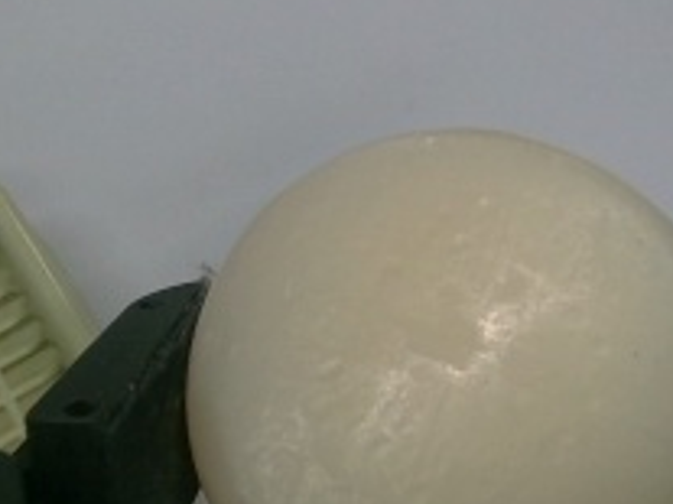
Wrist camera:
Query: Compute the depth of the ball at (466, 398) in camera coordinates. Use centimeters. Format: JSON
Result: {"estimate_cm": 6.7}
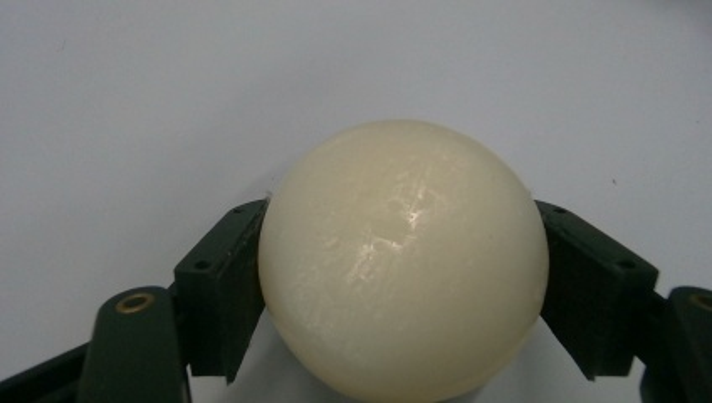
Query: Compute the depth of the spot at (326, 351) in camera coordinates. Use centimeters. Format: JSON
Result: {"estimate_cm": 6.6}
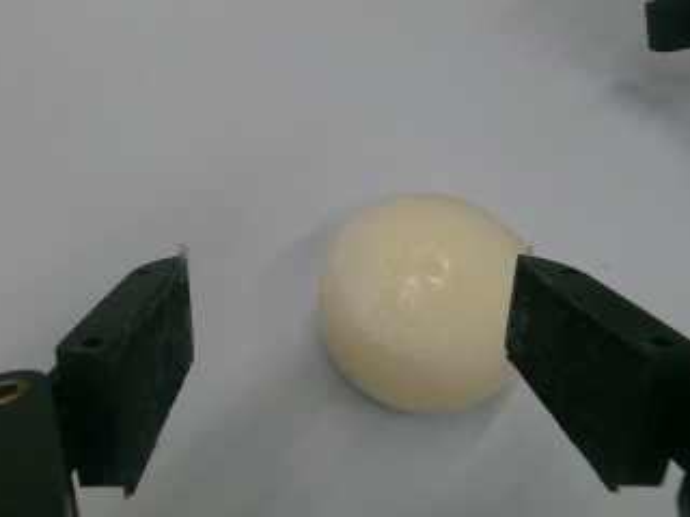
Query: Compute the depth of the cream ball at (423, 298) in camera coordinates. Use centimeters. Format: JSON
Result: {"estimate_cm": 13.2}
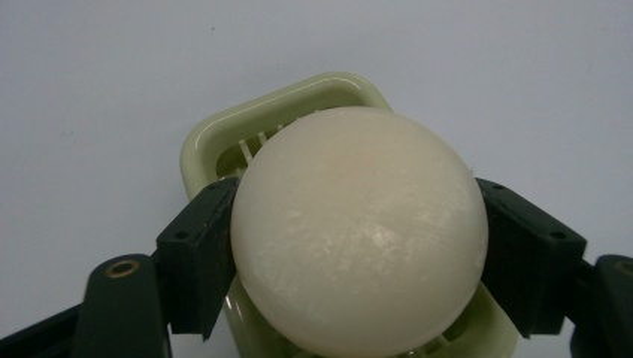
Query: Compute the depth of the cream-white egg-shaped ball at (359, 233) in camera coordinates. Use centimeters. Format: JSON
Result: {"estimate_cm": 6.8}
